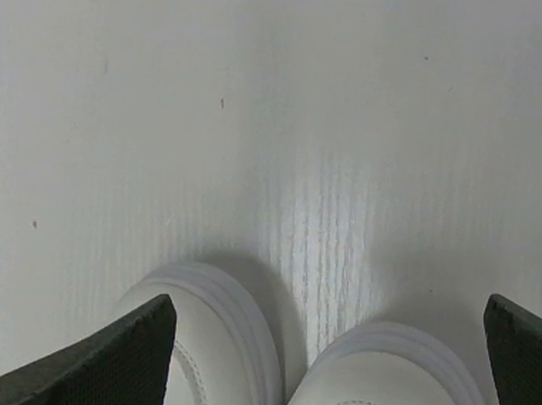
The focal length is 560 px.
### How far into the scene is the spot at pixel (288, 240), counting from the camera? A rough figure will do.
9 inches.

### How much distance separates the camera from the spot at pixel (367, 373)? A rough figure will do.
Depth: 7 inches.

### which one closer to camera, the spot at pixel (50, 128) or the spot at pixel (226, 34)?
The spot at pixel (226, 34).

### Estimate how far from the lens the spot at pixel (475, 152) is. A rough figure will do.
I'd estimate 8 inches.

